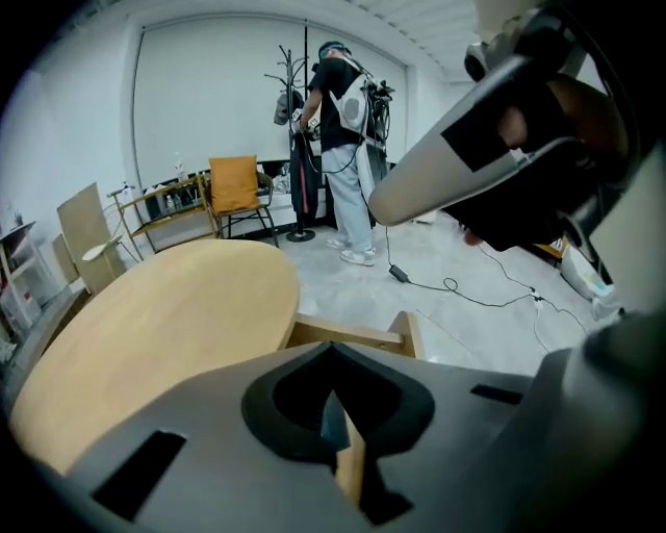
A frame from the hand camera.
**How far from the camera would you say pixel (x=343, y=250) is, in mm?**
1187 mm

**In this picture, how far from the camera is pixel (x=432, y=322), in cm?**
67.6 cm

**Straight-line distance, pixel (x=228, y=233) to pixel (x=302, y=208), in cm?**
73.1 cm

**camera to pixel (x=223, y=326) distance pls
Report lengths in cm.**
14.9 cm

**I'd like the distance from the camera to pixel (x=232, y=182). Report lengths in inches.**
40.2 in

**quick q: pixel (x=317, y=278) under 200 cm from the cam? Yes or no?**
yes

